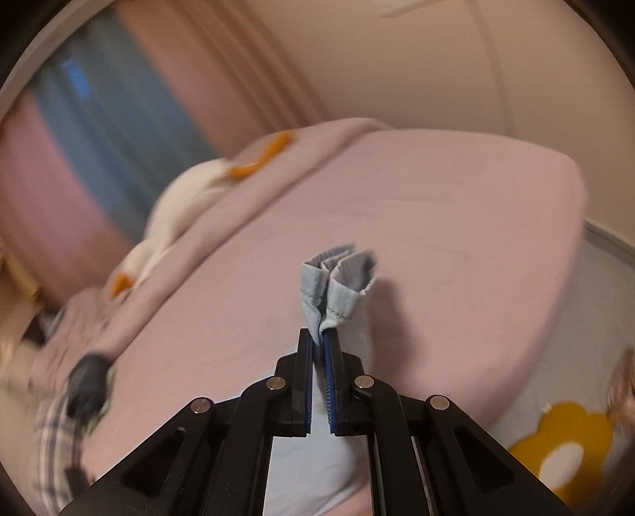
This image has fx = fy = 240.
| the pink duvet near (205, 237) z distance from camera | 25.1 in |
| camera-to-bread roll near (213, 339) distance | no bread roll visible |
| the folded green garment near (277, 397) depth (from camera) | not found |
